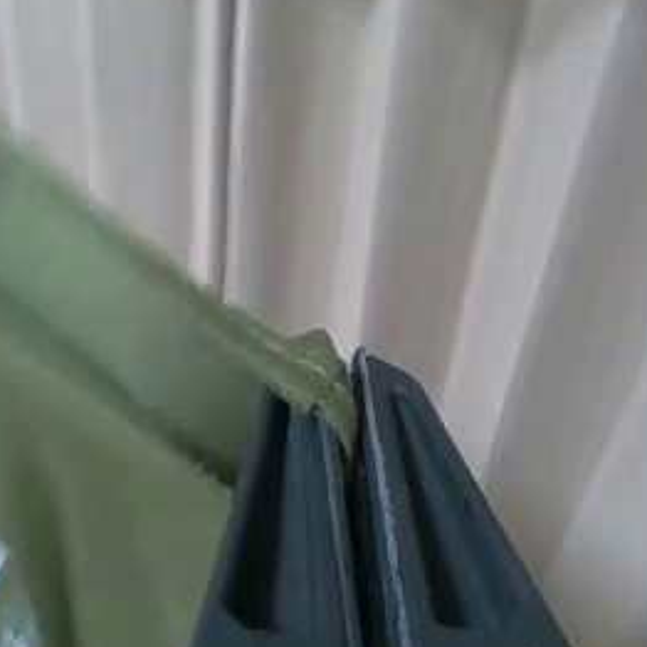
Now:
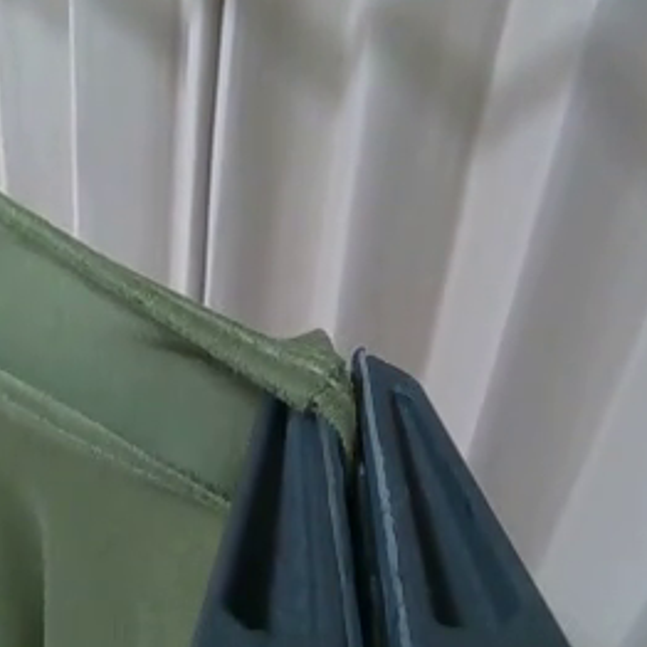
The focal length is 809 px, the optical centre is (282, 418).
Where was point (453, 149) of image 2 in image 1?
[494, 61]
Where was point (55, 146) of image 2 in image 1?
[71, 73]
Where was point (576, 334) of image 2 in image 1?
[626, 262]
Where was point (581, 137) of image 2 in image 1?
[636, 43]
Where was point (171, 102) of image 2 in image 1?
[190, 20]
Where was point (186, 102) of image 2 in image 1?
[206, 19]
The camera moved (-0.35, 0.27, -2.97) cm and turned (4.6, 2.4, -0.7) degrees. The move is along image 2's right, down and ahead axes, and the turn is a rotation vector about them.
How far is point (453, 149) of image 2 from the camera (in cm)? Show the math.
Same point in image 1: (494, 61)
Lens distortion: small
Without the rotation = (494, 61) rotated by (-4.6, -2.4, 0.7) degrees = (456, 141)
Disparity in y = 141 - 149 = -8 px, too small to triangulate
Depth by eye ≈ 70.1 cm
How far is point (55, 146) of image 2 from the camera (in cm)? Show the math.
Same point in image 1: (71, 73)
Lens distortion: small
Without the rotation = (71, 73) rotated by (-4.6, -2.4, 0.7) degrees = (45, 141)
Disparity in x = 45 - 55 = -10 px
Pixels from centre = 45 - 282 = -237 px
Depth = (focal length × move right - pixels from centre × move ahead) / disparity = (809 × (-0.35) - (-237) × (-2.97)) / (-10) = (-283.15 - 703.89) / (-10) = -987.04 / (-10) = 98.7 cm
